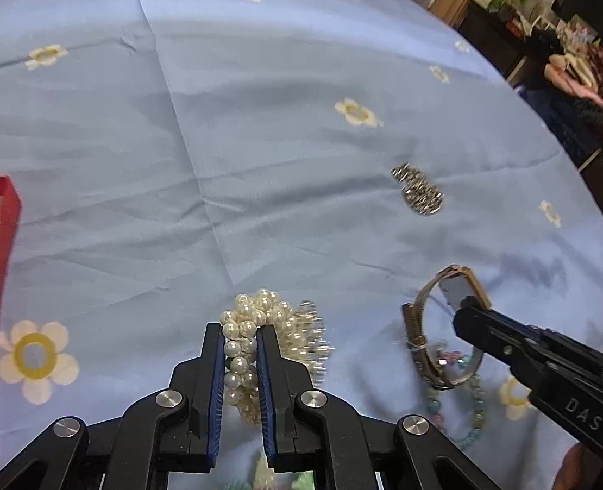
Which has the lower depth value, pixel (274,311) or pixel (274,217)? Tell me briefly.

Pixel (274,311), I think.

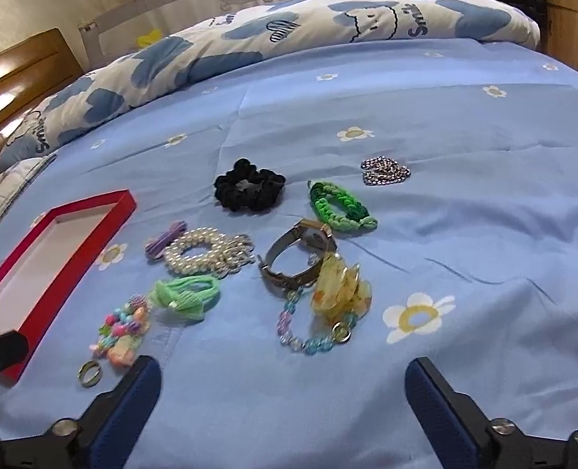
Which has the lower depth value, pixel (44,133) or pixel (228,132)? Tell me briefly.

Pixel (228,132), I think.

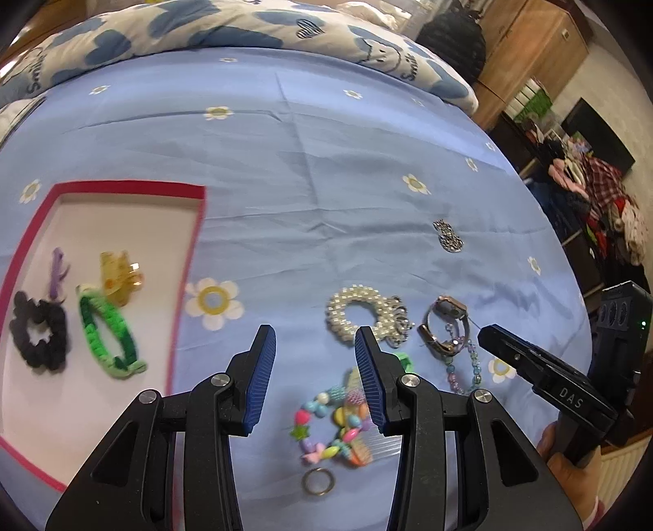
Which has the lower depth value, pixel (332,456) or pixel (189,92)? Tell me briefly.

Pixel (332,456), I think.

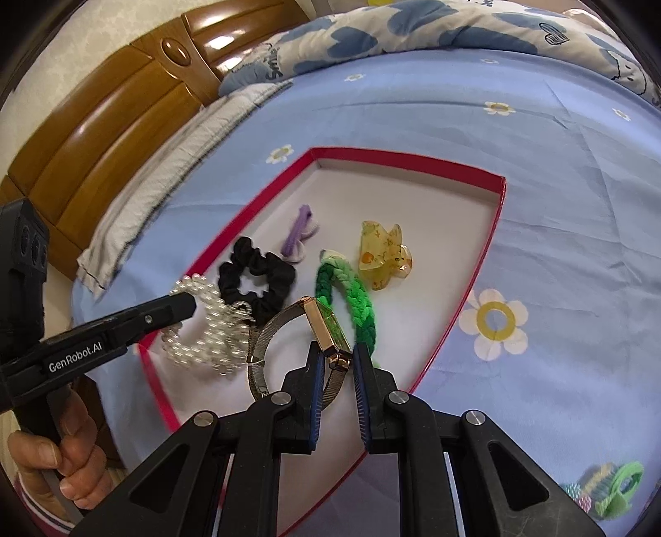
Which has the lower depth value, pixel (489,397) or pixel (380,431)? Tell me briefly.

Pixel (380,431), I think.

